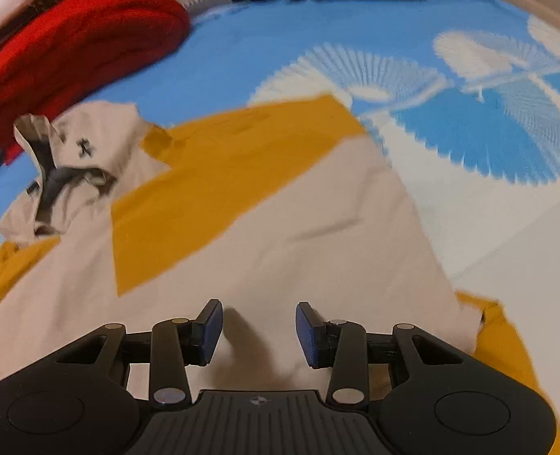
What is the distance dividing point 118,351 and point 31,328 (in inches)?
8.98

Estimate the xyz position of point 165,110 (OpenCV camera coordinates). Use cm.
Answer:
(-16.6, -17.4, 40.3)

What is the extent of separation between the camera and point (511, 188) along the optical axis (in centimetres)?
21.0

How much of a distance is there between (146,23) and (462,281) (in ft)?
2.150

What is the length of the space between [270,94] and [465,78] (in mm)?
258

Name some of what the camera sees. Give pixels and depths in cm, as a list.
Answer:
- folded red knit garment [75,46]: 42.6 cm

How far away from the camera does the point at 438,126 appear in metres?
0.267

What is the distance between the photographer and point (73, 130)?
0.359m

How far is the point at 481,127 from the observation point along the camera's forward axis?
253mm

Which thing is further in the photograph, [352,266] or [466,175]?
[466,175]

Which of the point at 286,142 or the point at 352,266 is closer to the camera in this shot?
the point at 352,266

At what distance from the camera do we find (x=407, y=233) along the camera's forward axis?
169 mm

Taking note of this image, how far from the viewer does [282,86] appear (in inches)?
14.23

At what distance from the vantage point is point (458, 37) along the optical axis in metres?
0.369

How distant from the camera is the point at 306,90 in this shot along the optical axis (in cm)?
34.4

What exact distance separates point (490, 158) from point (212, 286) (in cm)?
26.7

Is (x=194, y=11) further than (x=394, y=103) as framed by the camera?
Yes

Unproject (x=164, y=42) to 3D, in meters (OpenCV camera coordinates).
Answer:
(-0.235, -0.392, 0.520)
